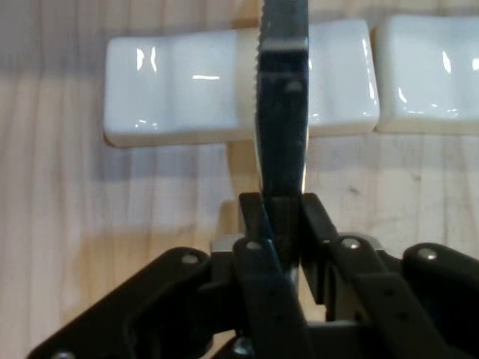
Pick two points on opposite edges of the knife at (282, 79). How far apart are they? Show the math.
True size ≈ 1.3 cm
Edge pixels: (256, 79), (307, 80)
Size in the image = √((307 − 256)² + (80 − 79)²) = 51 px
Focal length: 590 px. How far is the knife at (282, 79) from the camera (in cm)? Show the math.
Distance from the camera = focal length × true size / size in the image = 590 × 1.3 / 51 = 15.0 cm
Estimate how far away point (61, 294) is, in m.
0.236
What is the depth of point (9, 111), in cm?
25.4
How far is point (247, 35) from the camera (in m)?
0.231
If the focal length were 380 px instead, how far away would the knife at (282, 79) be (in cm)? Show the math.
Distance from the camera = focal length × true size / size in the image = 380 × 1.3 / 51 = 9.7 cm
